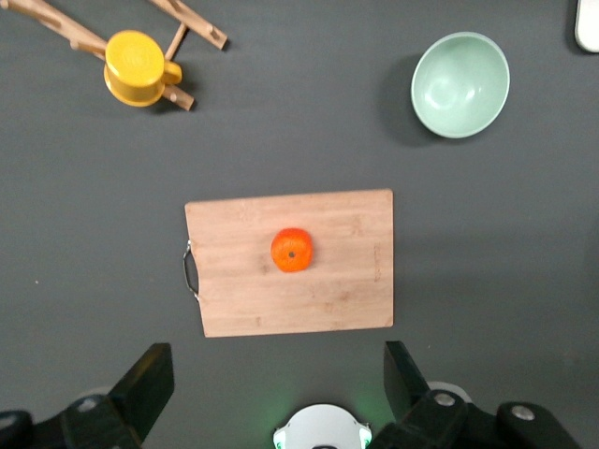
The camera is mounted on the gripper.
> Could you estimate how far the spot at pixel <365, 347> is from the camera?
A) 25.7 inches
B) 15.7 inches
A
> how far is the spot at pixel <273, 429> from the wooden cutting board seen at <356, 281> in real life
A) 13.7 inches
B) 26.7 inches
A
> What's the depth of the wooden cutting board seen at <356, 281> in this frame?
A) 24.0 inches
B) 17.0 inches
C) 12.0 inches
D) 8.5 inches
A
> Judging from the image, how far is the orange seen at <292, 250> from the spot at pixel <365, 347>?
A) 21.7 inches
B) 4.6 inches
C) 10.0 inches
C
> The orange seen at <292, 250> or the spot at pixel <405, 418>: which one is nearer the camera?
A) the orange seen at <292, 250>
B) the spot at pixel <405, 418>
B
